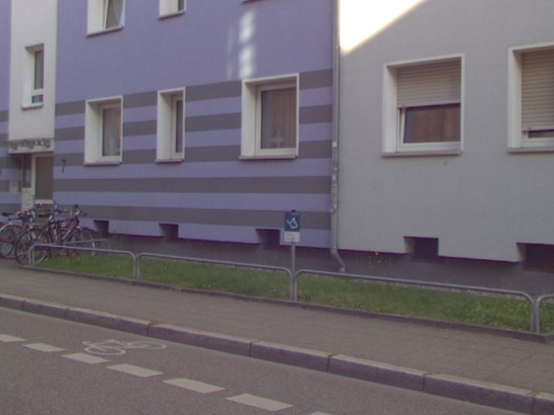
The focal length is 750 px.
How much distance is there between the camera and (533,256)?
10.1m

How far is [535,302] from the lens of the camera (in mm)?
8723

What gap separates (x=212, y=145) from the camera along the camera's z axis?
530 inches

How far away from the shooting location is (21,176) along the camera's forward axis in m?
18.4

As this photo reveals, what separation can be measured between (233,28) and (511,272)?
20.7 feet

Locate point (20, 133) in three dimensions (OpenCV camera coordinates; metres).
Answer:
(-6.17, -1.73, 17.74)

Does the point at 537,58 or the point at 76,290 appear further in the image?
the point at 76,290

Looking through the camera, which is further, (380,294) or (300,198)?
(300,198)

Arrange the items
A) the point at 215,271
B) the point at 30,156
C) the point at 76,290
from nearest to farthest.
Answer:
the point at 76,290, the point at 215,271, the point at 30,156

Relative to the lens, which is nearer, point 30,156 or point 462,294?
point 462,294

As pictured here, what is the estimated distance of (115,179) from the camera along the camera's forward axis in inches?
601

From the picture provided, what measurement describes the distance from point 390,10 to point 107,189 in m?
7.24

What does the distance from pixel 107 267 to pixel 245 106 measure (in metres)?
3.60

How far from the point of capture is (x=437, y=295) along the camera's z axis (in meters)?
9.75

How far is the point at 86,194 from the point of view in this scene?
52.1 feet

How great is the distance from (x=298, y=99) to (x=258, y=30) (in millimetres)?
1348

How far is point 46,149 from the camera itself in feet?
55.8

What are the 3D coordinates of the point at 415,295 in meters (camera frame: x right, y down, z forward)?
(1.73, 1.07, 9.48)

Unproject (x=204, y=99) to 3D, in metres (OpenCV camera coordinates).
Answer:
(-1.34, -1.94, 13.60)

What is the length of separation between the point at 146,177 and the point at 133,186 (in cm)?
45

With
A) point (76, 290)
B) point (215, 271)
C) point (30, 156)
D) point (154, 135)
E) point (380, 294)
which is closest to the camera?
point (380, 294)

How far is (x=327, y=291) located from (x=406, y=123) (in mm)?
2985

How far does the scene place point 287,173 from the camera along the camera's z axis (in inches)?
485
